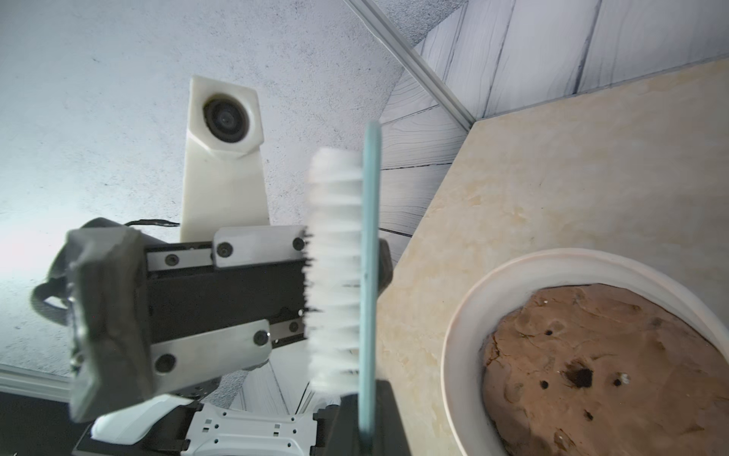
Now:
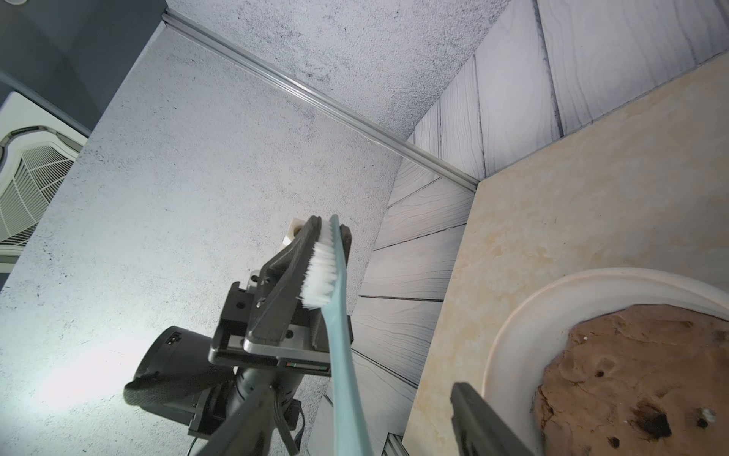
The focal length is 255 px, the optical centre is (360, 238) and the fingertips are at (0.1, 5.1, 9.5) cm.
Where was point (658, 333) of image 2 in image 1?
[609, 310]
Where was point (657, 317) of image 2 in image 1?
[613, 298]
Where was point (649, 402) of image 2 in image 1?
[581, 361]
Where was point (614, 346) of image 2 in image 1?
[568, 313]
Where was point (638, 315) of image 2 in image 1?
[598, 293]
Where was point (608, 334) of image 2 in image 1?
[566, 303]
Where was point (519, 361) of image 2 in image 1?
[484, 311]
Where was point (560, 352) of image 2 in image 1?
[519, 307]
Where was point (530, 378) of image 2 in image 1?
[487, 325]
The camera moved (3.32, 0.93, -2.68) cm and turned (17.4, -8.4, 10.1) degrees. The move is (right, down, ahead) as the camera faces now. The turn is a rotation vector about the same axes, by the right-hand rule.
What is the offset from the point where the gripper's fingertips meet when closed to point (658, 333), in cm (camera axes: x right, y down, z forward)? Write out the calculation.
In image 1: (609, 310)
Lens distortion: small
Corrected for the turn = (609, 310) rotated by (-17.4, 8.4, -10.1) degrees = (759, 361)
Parallax in x = 759 − 658 = 101 px
Pixels from centre = 759 − 360 = 399 px
Depth = (focal length × move right − pixels from centre × move ahead) ÷ parallax = (255 × 3.32 − 399 × (-2.68)) ÷ 101 = (846.6 − (-1069.32)) ÷ 101 = 1915.92 ÷ 101 = 19.0 cm
Right of the camera ≈ 22.3 cm
Down from the camera ≈ 6.5 cm
Offset = (right, down, depth) − fingertips = (22.3, 6.5, 19.0) − (0.1, 5.1, 9.5) = (22.2, 1.4, 9.5) cm
Between the fingers? no
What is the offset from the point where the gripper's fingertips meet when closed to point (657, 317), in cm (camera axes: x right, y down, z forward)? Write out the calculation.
In image 1: (613, 298)
Lens distortion: small
Corrected for the turn = (613, 298) rotated by (-17.4, 8.4, -10.1) degrees = (755, 343)
Parallax in x = 755 − 657 = 98 px
Pixels from centre = 755 − 360 = 395 px
Depth = (focal length × move right − pixels from centre × move ahead) ÷ parallax = (255 × 3.32 − 395 × (-2.68)) ÷ 98 = (846.6 − (-1058.6)) ÷ 98 = 1905.2 ÷ 98 = 19.4 cm
Right of the camera ≈ 22.6 cm
Down from the camera ≈ 5.6 cm
Offset = (right, down, depth) − fingertips = (22.6, 5.6, 19.4) − (0.1, 5.1, 9.5) = (22.5, 0.5, 9.9) cm
Between the fingers? no
